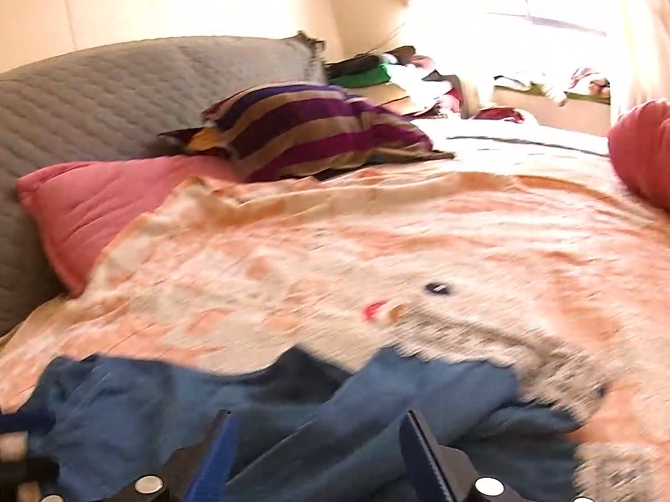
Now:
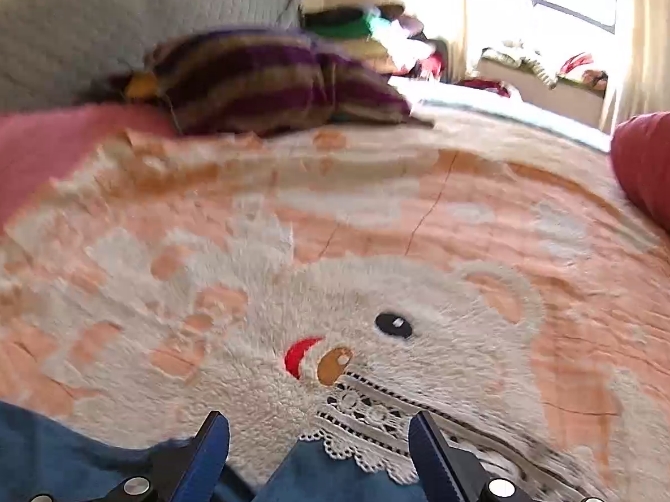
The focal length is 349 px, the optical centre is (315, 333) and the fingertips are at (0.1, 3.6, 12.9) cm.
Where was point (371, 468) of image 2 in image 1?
[431, 358]
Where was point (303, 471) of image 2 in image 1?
[385, 362]
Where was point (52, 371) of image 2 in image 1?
[171, 343]
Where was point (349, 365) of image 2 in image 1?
[409, 311]
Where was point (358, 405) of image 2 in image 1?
[418, 329]
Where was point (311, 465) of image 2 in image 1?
[389, 359]
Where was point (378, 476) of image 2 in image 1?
[436, 362]
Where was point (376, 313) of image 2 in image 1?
[424, 284]
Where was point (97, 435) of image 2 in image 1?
[222, 371]
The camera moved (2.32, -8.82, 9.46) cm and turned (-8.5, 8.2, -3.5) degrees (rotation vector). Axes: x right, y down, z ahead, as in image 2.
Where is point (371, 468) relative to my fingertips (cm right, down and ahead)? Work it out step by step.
Match in image 1: (431, 358)
Lens distortion: small
With the camera's turn undone = (431, 358) rotated by (8.5, -8.2, 3.5) degrees = (377, 311)
Parallax in y = 311 − 468 = -157 px
Pixels from centre = 311 − 333 = -22 px
Depth = (focal length × move down − pixels from centre × move ahead) / parallax = (349 × (-8.82) − (-22) × 9.46) / (-157) = (-3078.18 − (-208.12)) / (-157) = -2870.06 / (-157) = 18.3 cm
Right of the camera ≈ 3.1 cm
Down from the camera ≈ 7.6 cm
From the fingertips = (right, down, depth) − fingertips = (3.1, 7.6, 18.3) − (0.1, 3.6, 12.9) = (3.0, 4.0, 5.4) cm
Between the fingers? no
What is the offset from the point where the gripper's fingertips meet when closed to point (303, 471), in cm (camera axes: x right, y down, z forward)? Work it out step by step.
Match in image 1: (385, 362)
Lens distortion: small
With the camera's turn undone = (385, 362) rotated by (8.5, -8.2, 3.5) degrees = (334, 313)
Parallax in y = 313 − 471 = -158 px
Pixels from centre = 313 − 333 = -20 px
Depth = (focal length × move down − pixels from centre × move ahead) / parallax = (349 × (-8.82) − (-20) × 9.46) / (-158) = (-3078.18 − (-189.2)) / (-158) = -2888.98 / (-158) = 18.3 cm
Right of the camera ≈ -0.7 cm
Down from the camera ≈ 7.7 cm
From the fingertips = (right, down, depth) − fingertips = (-0.7, 7.7, 18.3) − (0.1, 3.6, 12.9) = (-0.8, 4.1, 5.4) cm
Between the fingers? no
